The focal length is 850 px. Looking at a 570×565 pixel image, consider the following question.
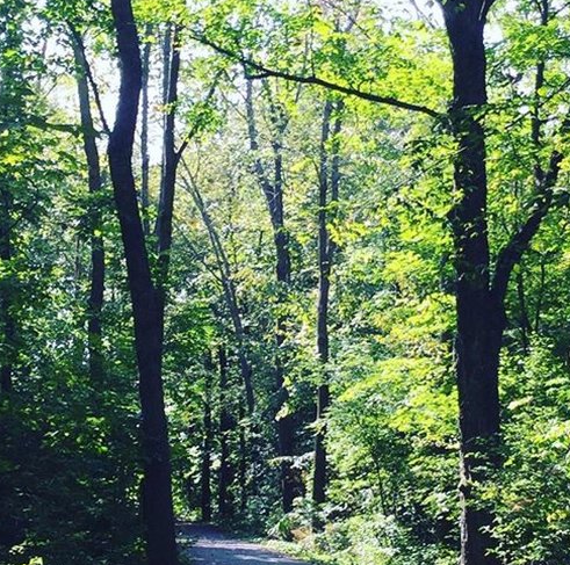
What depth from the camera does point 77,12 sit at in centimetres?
1399

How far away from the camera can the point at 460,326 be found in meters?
12.8

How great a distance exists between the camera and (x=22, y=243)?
12.5m

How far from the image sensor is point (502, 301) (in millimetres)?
12508

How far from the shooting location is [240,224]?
37089 mm

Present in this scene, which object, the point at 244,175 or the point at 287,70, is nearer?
the point at 287,70

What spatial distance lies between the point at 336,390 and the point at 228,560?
541 centimetres

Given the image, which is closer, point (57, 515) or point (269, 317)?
point (57, 515)

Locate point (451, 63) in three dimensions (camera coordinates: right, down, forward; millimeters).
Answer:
(2982, -3942, 15146)

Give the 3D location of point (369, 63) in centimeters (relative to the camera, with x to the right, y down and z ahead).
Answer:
(145, -376, 1447)

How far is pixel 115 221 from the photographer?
1656 centimetres

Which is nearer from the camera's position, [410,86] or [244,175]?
[410,86]

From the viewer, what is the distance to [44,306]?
12.3 m

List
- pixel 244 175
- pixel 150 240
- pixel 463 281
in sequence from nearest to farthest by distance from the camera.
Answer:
1. pixel 463 281
2. pixel 150 240
3. pixel 244 175

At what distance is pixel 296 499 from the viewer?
2697 cm

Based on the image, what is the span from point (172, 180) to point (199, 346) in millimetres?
3649

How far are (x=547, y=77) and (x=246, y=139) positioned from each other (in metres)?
16.6

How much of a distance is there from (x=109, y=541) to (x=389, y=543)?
8.75 m

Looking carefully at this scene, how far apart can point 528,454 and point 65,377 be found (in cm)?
624

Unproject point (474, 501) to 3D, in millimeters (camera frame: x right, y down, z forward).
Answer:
(2627, 3044, 11796)

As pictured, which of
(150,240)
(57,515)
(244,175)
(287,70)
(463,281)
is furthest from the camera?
(244,175)

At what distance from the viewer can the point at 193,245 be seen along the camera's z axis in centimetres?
3876

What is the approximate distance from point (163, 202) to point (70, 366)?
21.6 ft
